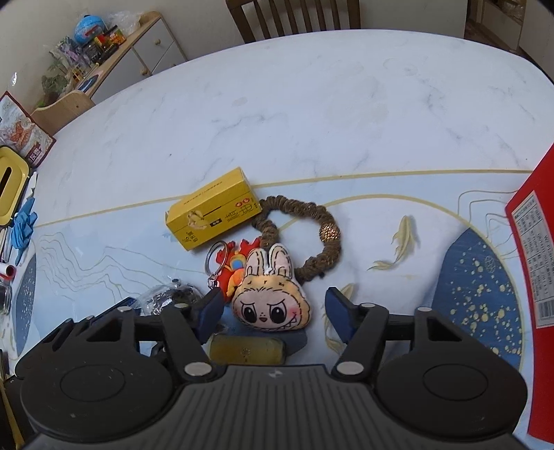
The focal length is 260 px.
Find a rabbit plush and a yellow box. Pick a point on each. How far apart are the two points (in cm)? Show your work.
Rabbit plush: at (272, 294), depth ≈ 15.3 cm
Yellow box: at (214, 208), depth ≈ 18.6 cm
Offset in the image plane ≈ 6.9 cm
Depth offset = 18.6 − 15.3 = 3.3 cm
Total distance = √(offset in the image plane² + depth offset²) = √(6.9² + 3.3²) = 7.6 cm
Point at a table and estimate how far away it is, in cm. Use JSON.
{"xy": [312, 114], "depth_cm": 24.4}
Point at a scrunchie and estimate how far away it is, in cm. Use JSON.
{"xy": [312, 239], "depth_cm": 19.0}
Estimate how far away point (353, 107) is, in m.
0.235
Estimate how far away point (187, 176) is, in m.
0.252
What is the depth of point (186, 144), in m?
0.275
